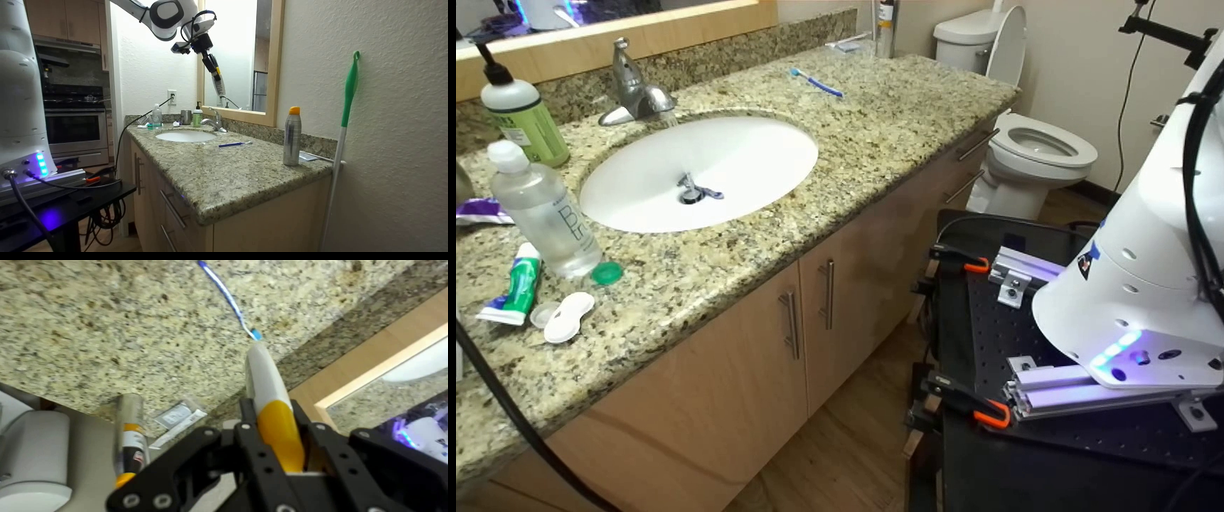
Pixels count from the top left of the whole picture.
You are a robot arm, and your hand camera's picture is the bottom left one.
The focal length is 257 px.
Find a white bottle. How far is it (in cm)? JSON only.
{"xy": [264, 375], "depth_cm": 16.5}
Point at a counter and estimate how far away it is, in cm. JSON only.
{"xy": [104, 340], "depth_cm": 43.0}
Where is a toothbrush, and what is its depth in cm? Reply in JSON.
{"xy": [227, 296], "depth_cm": 41.4}
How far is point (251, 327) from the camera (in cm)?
47.5
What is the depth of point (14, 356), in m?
0.412
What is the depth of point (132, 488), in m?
0.086
